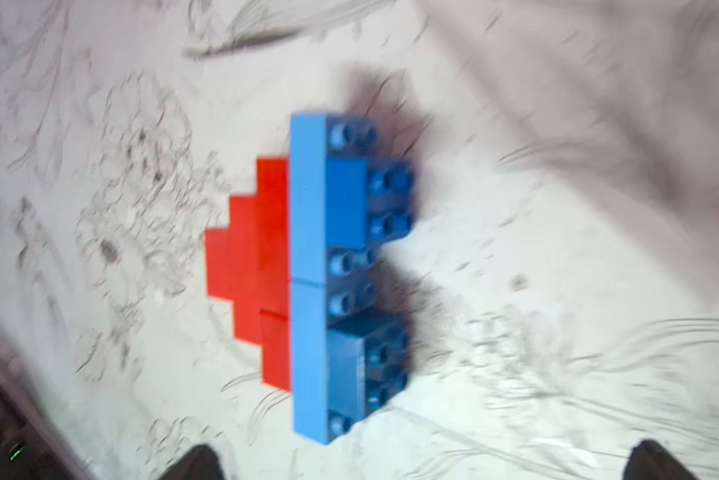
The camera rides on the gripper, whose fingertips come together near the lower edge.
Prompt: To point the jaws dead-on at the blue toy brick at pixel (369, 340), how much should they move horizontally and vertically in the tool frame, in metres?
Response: left 0.023 m; down 0.033 m

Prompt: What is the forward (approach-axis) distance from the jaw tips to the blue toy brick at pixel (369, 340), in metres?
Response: 0.075 m

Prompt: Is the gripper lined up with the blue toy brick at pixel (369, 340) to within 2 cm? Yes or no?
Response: no

